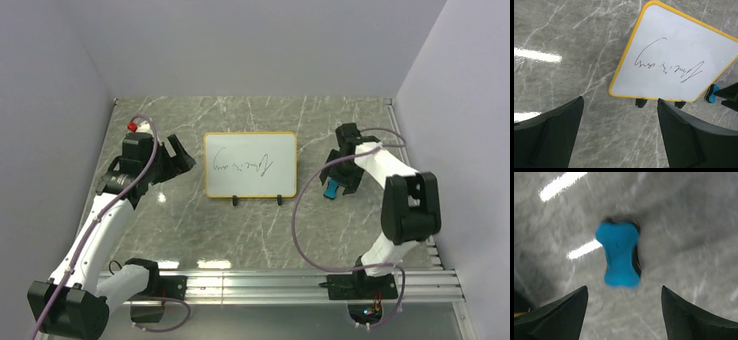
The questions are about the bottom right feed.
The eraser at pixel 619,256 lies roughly 3.1 cm from the fingertips.
